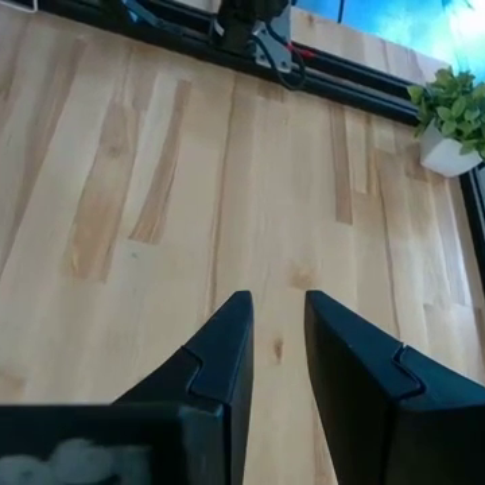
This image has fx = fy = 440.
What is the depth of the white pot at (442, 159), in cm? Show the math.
Physical size ≈ 7.5 cm
Edge pixels: (420, 140), (467, 170)
Apparent size = √((467 − 420)² + (170 − 140)²) = 56 px
Distance = focal length × physical size / apparent size = 440 × 7.5 / 56 = 58.9 cm
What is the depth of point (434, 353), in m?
0.48
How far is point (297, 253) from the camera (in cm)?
48.6
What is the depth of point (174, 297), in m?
0.42
